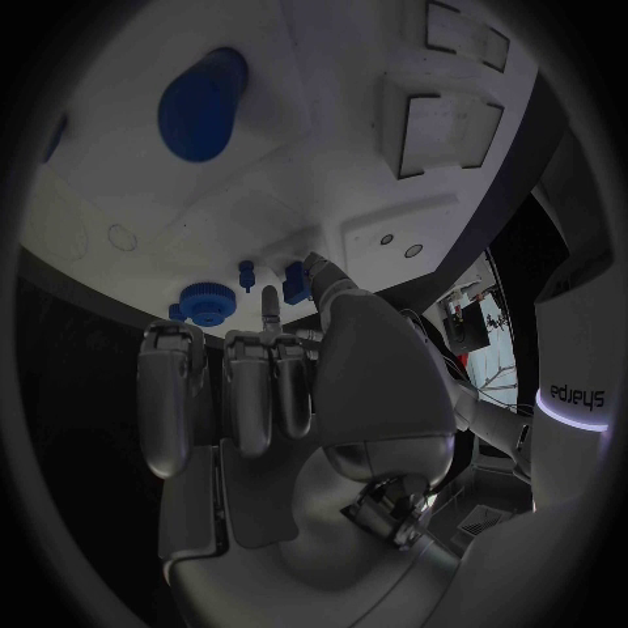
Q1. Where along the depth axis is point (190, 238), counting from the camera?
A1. 10.3 cm

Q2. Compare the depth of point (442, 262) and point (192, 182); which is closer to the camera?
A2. Point (192, 182)

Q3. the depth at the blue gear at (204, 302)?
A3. 15.5 cm

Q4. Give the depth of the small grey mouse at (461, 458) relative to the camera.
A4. Not in the image

